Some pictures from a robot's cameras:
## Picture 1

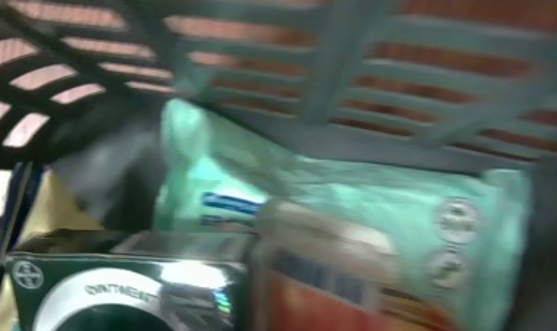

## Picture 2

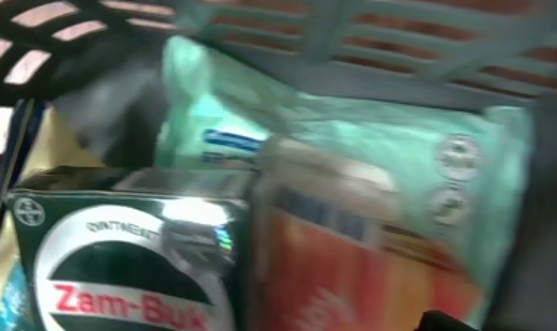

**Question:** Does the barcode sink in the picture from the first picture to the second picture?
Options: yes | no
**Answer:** no

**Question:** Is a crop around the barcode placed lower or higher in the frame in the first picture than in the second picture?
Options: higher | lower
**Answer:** lower

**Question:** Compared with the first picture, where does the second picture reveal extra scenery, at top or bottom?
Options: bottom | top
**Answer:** bottom

